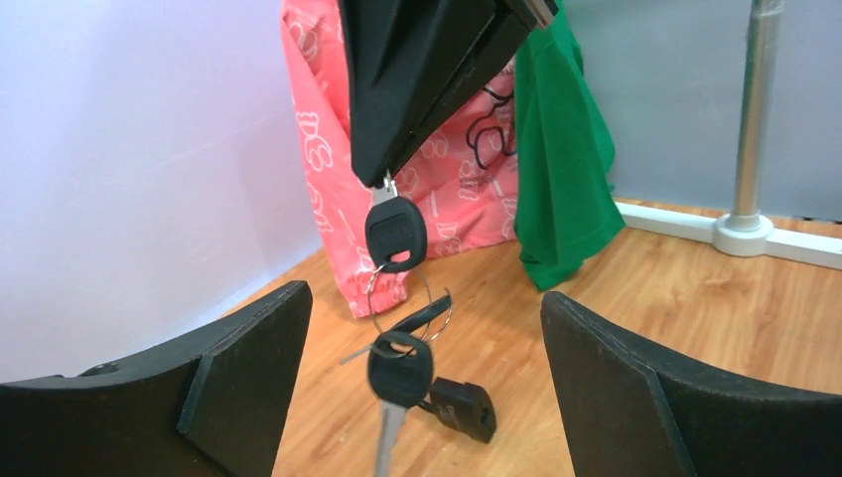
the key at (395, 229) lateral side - Left.
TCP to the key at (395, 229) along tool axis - 25 millimetres.
